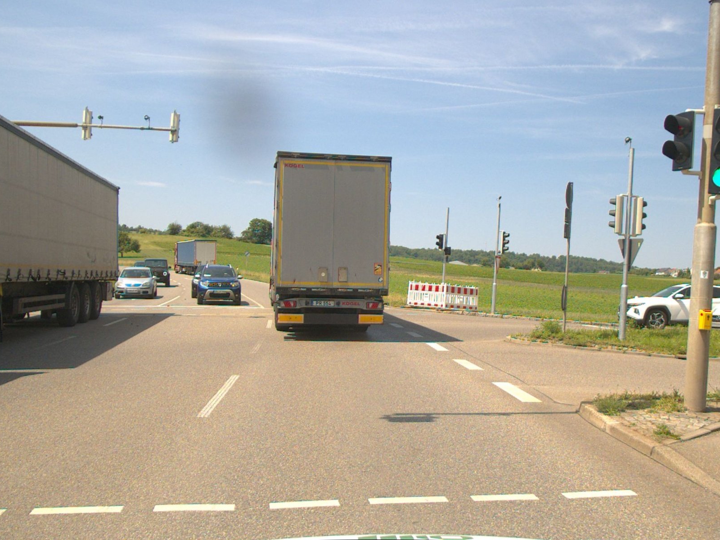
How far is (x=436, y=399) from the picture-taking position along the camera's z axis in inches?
355

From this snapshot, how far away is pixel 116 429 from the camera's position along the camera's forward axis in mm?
7020

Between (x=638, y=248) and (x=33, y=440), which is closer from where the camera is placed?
(x=33, y=440)

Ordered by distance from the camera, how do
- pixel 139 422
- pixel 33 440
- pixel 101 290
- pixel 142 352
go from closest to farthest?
1. pixel 33 440
2. pixel 139 422
3. pixel 142 352
4. pixel 101 290

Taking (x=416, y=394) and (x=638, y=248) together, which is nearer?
(x=416, y=394)

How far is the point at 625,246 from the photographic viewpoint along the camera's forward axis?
17.1 m

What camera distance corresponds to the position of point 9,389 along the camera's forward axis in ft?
31.0

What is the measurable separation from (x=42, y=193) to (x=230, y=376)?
24.6ft

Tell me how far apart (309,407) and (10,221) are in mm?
8186

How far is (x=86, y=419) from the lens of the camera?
757 centimetres

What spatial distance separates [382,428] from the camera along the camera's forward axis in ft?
23.8

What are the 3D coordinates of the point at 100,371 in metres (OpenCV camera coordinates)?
(-3.89, 1.45, 10.99)

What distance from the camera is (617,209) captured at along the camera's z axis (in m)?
16.9

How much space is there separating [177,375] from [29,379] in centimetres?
198

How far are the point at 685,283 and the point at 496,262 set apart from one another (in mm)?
6994

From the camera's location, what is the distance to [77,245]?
60.6ft

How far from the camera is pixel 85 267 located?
760 inches

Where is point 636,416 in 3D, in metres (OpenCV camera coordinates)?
(2.82, 1.42, 7.34)

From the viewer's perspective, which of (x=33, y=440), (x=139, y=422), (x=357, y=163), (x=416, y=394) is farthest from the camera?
(x=357, y=163)

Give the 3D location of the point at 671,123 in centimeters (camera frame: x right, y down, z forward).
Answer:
(332, -149, 767)

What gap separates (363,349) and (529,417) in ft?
23.9

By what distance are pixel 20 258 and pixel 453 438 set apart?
1043 cm

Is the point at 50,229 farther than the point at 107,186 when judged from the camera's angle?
No
